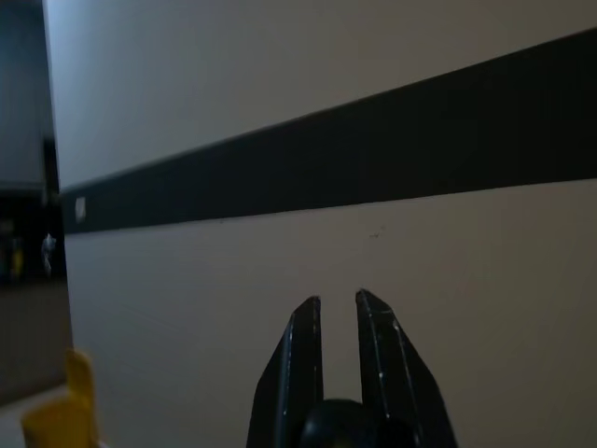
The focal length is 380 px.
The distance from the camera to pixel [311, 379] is 0.075 m.
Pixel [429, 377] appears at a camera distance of 0.076 m.
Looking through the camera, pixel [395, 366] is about 0.077 m away.
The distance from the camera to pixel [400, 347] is 0.081 m.
